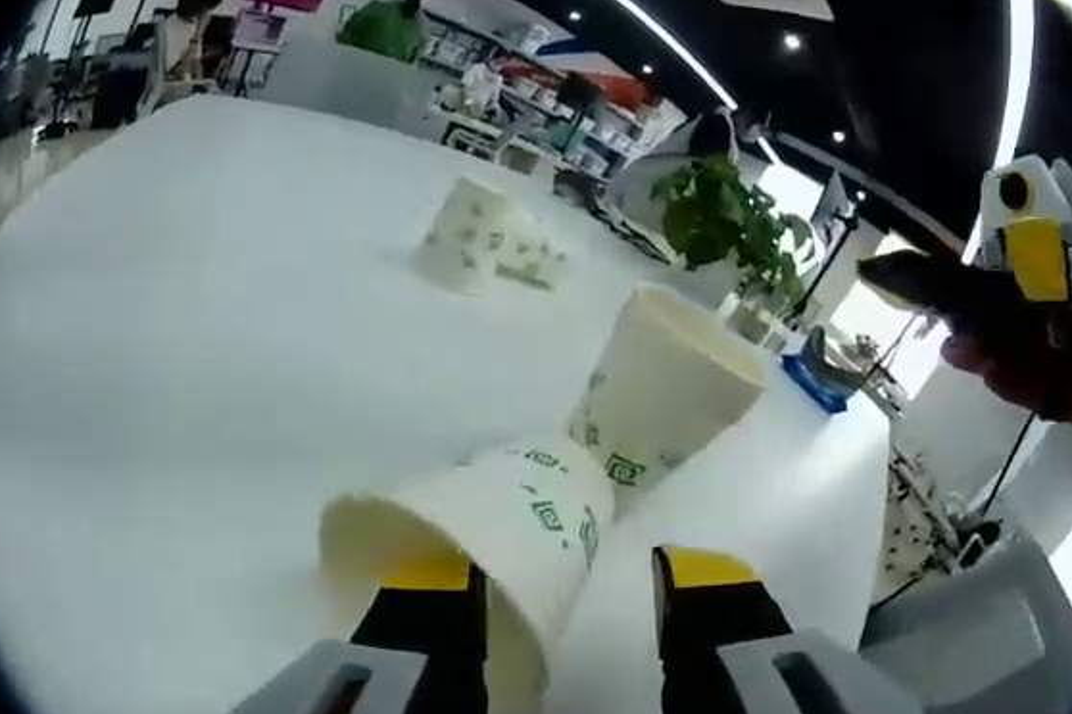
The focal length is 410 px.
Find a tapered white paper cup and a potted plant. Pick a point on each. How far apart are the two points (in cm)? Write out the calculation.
Tapered white paper cup: pixel (675, 380), depth ≈ 14.8 cm
Potted plant: pixel (721, 219), depth ≈ 69.6 cm
Gap in the image plane ≈ 37.8 cm
Depth gap = 69.6 − 14.8 = 54.8 cm
Total distance = √(gap in the image plane² + depth gap²) = √(37.8² + 54.8²) = 66.6 cm
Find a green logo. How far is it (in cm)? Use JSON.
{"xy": [623, 473], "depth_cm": 17.5}
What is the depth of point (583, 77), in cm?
341.2
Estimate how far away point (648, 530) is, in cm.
20.2
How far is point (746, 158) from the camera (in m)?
5.351
